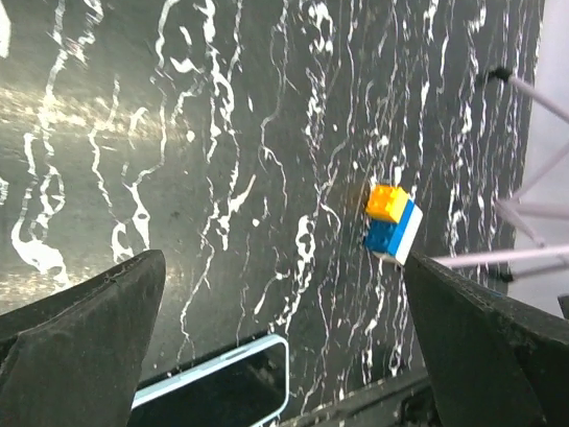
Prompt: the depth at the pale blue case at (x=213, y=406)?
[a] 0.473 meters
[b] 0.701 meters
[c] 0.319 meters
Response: [c] 0.319 meters

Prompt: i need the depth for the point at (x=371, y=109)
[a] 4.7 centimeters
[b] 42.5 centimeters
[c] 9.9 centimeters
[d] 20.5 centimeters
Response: [b] 42.5 centimeters

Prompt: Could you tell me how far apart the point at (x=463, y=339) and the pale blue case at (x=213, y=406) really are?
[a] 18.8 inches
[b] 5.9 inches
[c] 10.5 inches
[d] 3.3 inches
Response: [c] 10.5 inches

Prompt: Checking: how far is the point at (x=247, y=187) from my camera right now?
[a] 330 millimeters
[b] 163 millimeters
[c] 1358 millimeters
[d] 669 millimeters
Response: [a] 330 millimeters

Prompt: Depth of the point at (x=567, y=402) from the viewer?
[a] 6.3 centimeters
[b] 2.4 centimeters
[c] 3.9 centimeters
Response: [a] 6.3 centimeters

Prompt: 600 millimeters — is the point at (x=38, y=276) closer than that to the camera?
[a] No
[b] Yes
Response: [b] Yes

